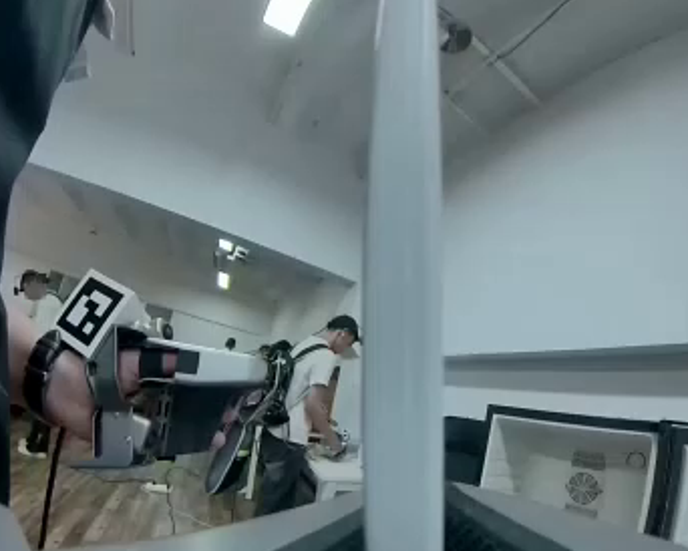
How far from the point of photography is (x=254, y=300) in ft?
15.79

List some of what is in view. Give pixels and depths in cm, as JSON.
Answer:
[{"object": "shelf", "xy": [405, 298], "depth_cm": 6.8}, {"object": "fridge", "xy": [586, 469], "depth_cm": 46.2}]

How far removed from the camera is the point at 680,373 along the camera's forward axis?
0.53m

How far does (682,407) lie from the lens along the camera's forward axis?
48.2 centimetres

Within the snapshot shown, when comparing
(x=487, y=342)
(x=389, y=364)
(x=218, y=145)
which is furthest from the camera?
(x=218, y=145)

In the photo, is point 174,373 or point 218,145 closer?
point 174,373

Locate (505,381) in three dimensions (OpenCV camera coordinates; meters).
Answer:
(0.728, 0.470, 1.184)

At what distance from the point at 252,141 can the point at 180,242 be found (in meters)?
2.65

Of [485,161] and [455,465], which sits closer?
[455,465]

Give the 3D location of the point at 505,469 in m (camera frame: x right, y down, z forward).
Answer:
(0.383, 0.474, 0.570)

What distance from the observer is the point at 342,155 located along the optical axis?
2.91 m

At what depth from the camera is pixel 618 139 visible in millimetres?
961

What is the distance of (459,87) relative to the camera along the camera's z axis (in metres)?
1.66

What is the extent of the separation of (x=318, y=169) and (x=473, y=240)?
1.62 meters

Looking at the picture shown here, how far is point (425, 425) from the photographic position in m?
0.06

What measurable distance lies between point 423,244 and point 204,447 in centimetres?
27.0

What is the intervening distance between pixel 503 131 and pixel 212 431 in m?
2.23

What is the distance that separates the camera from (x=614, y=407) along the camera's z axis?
0.69 metres
